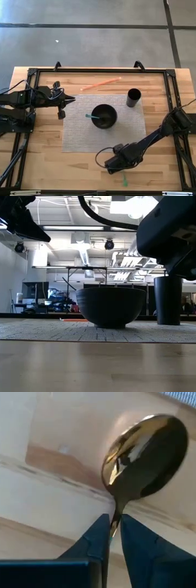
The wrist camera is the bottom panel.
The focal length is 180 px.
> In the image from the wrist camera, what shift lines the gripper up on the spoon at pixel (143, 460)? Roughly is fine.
Move 1cm to the right and 4cm up.
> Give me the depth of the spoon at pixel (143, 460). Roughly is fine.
Maybe 9cm.
